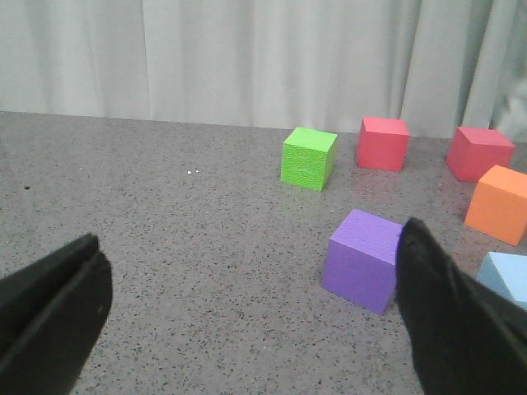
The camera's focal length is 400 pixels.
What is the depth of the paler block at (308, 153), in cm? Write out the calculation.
True span ≈ 8.1 cm
Edges: (302, 186), (313, 129)
Span in the image = √((313 − 302)² + (186 − 129)²) = 58 px
Distance = focal length × true span ÷ span in the image = 400 × 8.1 ÷ 58 = 55.9 cm
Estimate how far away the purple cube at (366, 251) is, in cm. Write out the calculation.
True span ≈ 8.2 cm
Edges: (350, 300), (378, 216)
Span in the image = √((378 − 350)² + (300 − 216)²) = 89 px
Distance = focal length × true span ÷ span in the image = 400 × 8.2 ÷ 89 = 36.9 cm
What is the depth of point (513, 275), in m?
0.33
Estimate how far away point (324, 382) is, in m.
0.30
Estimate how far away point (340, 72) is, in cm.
67.8
